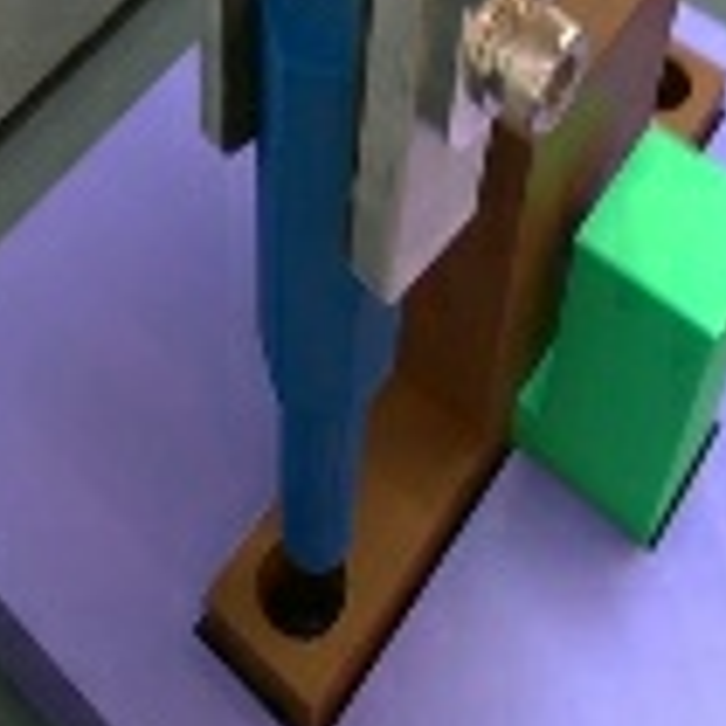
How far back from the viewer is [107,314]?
0.887ft

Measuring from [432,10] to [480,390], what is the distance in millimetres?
125

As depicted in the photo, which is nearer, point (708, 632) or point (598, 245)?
point (598, 245)

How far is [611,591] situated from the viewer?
24.0 centimetres

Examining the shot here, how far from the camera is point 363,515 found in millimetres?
236

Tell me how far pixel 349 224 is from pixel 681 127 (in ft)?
0.55

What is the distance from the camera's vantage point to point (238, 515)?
0.803 ft

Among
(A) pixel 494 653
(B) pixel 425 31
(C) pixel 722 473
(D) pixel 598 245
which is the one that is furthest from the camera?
(C) pixel 722 473

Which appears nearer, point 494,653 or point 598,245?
point 598,245

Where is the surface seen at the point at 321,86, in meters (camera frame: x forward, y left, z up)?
(0.138, 0.005, 0.026)

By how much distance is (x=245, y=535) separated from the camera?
242mm

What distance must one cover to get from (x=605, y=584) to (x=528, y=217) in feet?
0.23

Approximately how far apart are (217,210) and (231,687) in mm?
104

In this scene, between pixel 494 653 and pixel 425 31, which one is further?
pixel 494 653

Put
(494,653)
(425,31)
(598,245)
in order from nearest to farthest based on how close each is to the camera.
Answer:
1. (425,31)
2. (598,245)
3. (494,653)

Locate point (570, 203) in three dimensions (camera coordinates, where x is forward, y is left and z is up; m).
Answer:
(0.220, -0.041, 0.024)

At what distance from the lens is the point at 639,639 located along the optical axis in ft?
0.77

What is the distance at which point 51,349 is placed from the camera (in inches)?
10.42

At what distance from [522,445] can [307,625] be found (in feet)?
0.21

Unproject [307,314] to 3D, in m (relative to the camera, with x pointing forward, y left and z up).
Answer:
(0.166, 0.009, 0.006)

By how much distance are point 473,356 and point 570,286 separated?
2.3 centimetres

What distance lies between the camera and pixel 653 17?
0.714 ft

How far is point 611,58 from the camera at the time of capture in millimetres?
207
